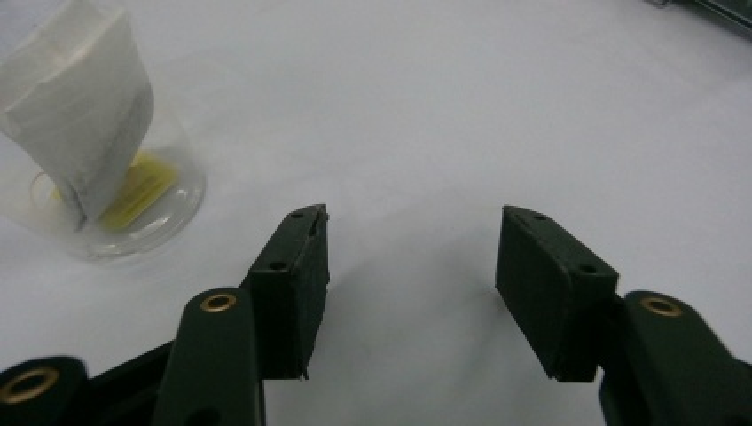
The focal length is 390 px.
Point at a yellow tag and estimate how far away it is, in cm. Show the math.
Pixel: (153, 174)
Opposite edges: (121, 228), (160, 160)
Size in the image = √((160 - 121)² + (228 - 160)²) = 78 px
Actual size ≈ 2.9 cm
Distance = focal length · actual size / size in the image = 390 · 2.9 / 78 = 14.5 cm
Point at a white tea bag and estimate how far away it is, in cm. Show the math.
Pixel: (77, 98)
Opposite edges: (31, 37), (134, 151)
Size in the image = √((134 - 31)² + (151 - 37)²) = 154 px
Actual size ≈ 3.5 cm
Distance = focal length · actual size / size in the image = 390 · 3.5 / 154 = 8.9 cm
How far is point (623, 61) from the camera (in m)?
0.17
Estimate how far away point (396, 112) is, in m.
0.16
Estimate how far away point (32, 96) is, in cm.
7.3
